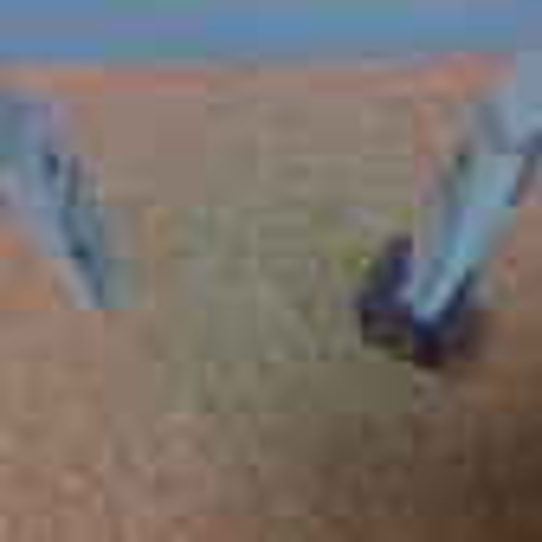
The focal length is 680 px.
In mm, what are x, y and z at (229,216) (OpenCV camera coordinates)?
(-24, -28, 336)

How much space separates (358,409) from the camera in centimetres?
28.2

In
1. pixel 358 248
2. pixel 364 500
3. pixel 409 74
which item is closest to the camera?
pixel 364 500

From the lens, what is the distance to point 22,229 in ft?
1.147

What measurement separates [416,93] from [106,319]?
0.195 m

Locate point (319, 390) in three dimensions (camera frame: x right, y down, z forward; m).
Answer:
(0.018, 0.050, 0.288)

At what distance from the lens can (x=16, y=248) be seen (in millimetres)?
345

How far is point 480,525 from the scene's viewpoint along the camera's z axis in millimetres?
256

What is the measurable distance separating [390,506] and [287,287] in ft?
0.344

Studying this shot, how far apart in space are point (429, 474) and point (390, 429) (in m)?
0.022

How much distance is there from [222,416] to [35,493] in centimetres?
8.2

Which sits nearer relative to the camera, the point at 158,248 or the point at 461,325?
the point at 461,325

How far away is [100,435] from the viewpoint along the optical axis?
0.292 meters

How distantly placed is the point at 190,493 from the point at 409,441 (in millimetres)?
91

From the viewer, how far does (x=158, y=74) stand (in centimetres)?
38.9

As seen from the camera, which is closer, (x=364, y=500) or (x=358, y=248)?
(x=364, y=500)

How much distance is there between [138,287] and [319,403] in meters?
0.104

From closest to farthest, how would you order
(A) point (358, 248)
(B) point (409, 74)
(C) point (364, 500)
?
(C) point (364, 500) < (A) point (358, 248) < (B) point (409, 74)

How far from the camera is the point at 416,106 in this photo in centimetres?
35.1

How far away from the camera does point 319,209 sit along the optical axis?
1.083ft

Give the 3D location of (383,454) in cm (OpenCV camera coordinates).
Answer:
(4.2, 7.3, 27.2)

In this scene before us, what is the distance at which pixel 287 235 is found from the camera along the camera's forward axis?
32.6 cm

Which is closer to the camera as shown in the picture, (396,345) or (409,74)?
(396,345)
